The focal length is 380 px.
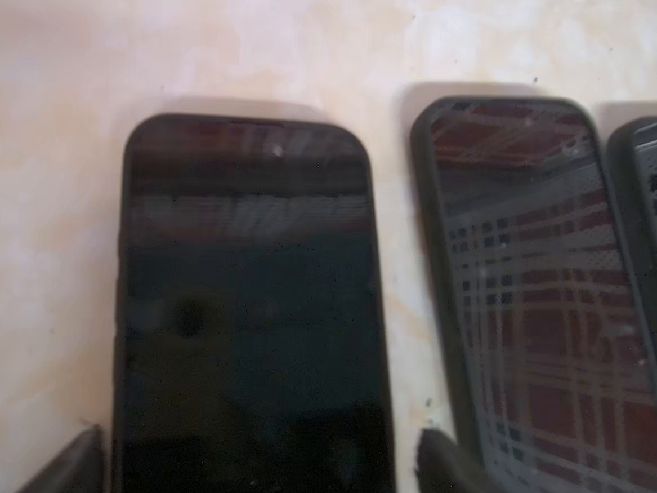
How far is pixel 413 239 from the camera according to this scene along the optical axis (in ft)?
0.452

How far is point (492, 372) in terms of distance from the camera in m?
0.130

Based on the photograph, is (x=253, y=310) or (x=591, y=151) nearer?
(x=253, y=310)

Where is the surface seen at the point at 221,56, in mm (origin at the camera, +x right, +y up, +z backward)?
(-36, 60, -123)

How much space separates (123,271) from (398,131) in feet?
0.342

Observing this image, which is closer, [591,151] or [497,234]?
[497,234]

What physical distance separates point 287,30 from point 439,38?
6.3 centimetres

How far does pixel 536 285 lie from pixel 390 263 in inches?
1.94

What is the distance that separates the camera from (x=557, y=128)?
0.156 metres

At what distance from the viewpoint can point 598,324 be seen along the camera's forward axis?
0.149m

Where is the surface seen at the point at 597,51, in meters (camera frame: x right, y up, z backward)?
(0.118, 0.082, -0.194)

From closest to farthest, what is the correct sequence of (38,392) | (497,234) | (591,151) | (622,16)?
(38,392) < (497,234) < (591,151) < (622,16)

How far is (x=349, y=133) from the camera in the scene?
0.123 metres

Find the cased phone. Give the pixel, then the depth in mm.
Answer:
[250,313], 103 mm

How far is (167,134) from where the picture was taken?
0.328ft

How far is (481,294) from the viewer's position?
0.436 ft

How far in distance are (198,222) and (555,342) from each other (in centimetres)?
12.1

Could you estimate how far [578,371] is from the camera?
5.63 inches
